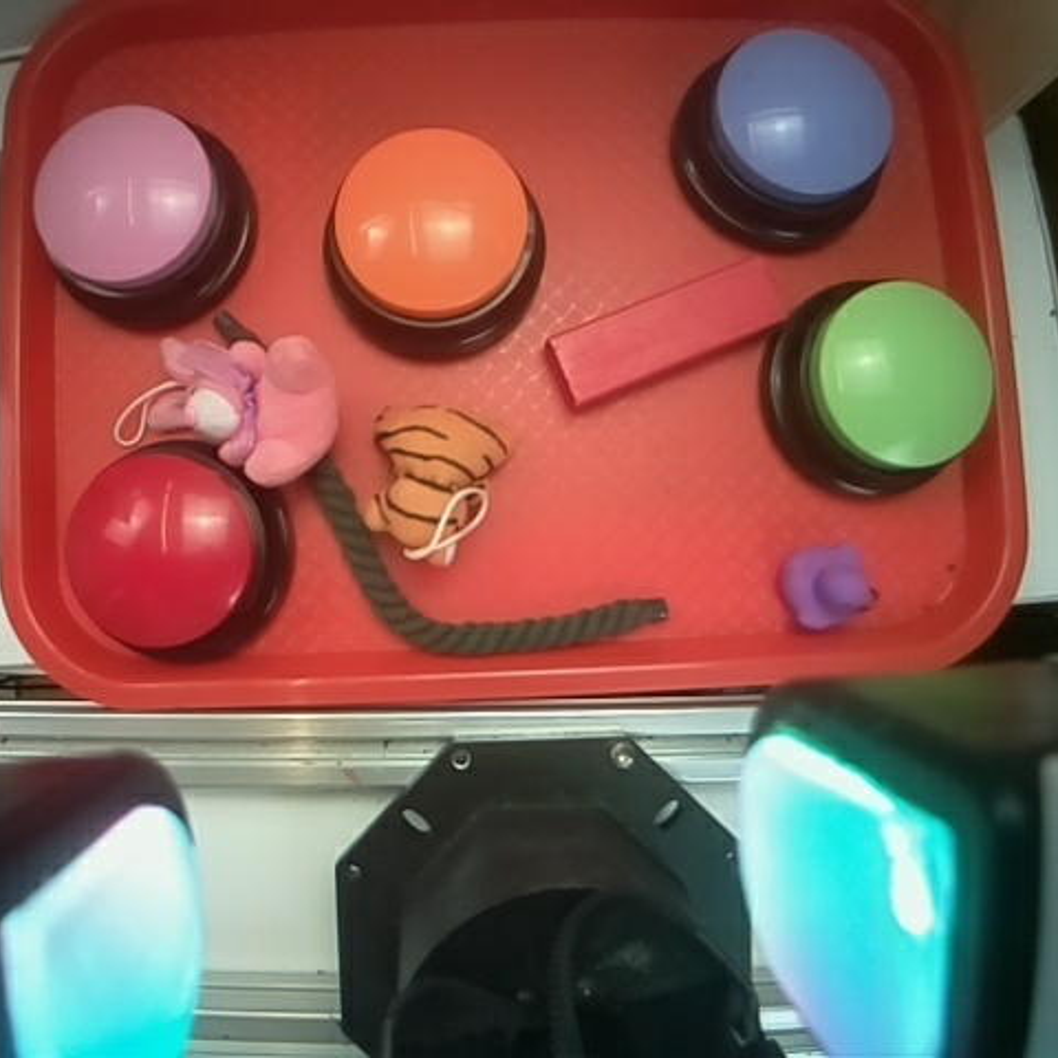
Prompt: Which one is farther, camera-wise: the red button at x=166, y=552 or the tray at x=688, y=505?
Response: the tray

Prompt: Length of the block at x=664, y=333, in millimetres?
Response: 94 millimetres

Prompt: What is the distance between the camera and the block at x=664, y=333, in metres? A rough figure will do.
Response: 0.29 metres

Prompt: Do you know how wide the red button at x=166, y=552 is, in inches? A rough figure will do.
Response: 3 inches

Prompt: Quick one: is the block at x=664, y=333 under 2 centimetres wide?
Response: no

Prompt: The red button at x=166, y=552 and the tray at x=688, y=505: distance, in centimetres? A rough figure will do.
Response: 20 centimetres

